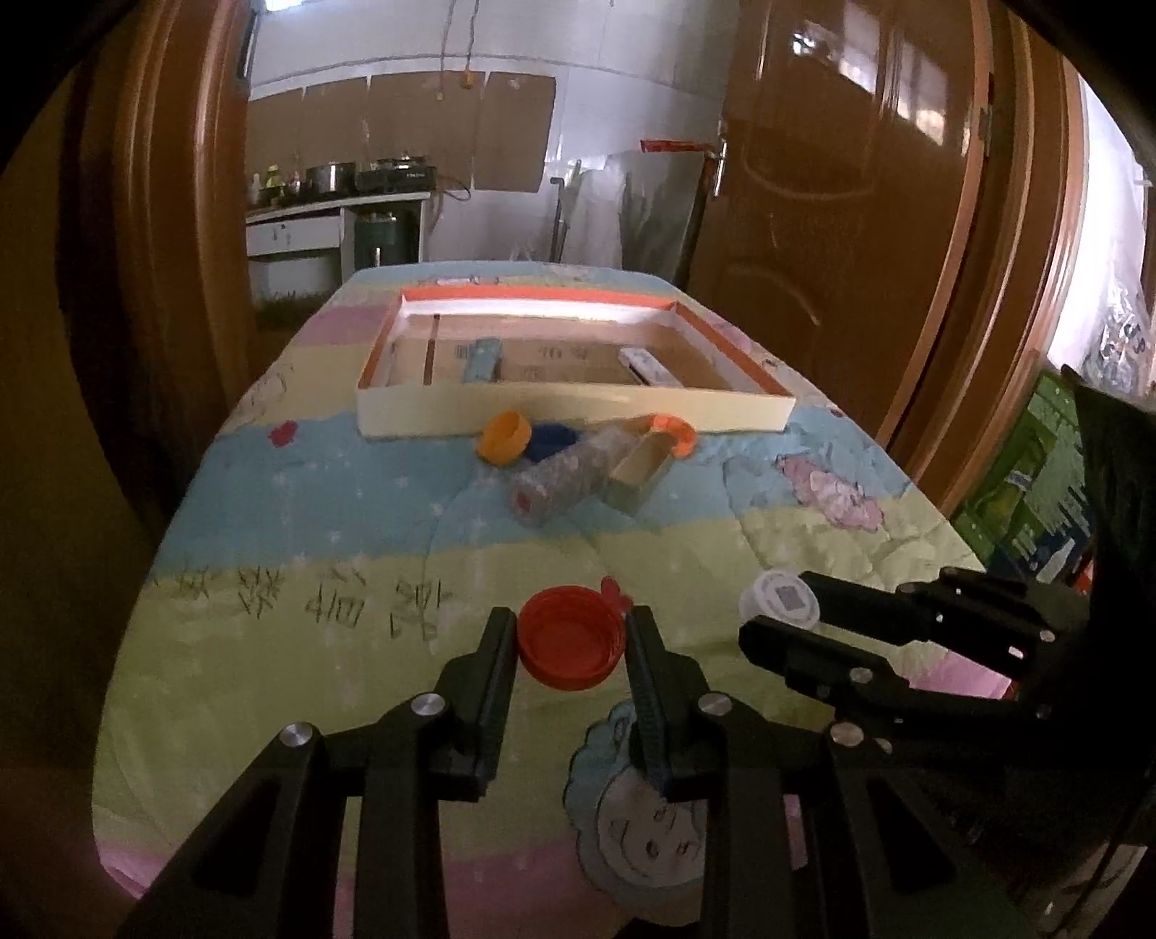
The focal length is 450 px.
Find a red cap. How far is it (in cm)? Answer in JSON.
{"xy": [571, 640], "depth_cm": 11.7}
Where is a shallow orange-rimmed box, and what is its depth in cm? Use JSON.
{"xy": [560, 370], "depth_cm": 32.7}
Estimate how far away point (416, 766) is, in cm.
6.2
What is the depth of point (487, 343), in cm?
32.2
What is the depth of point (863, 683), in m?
0.095
